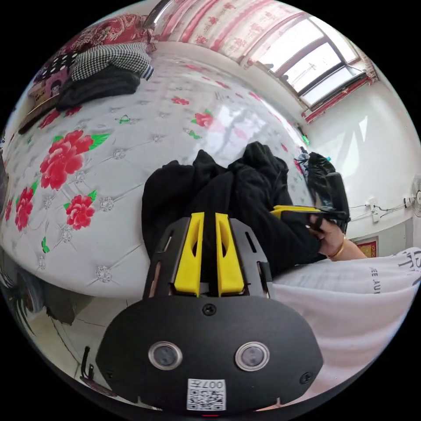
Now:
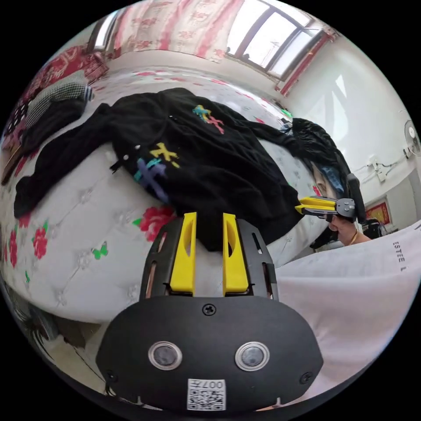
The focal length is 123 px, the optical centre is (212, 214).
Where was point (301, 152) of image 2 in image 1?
[310, 182]
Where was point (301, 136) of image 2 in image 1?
[314, 169]
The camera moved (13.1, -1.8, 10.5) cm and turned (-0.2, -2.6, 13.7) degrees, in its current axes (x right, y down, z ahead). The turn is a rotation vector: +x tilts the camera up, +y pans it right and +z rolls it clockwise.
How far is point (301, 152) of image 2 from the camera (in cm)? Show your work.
Same point in image 1: (310, 182)
Lens distortion: too large to triangulate
Depth: about 61.7 cm
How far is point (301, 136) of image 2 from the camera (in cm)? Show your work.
Same point in image 1: (314, 169)
Lens distortion: too large to triangulate
Depth: about 59.6 cm
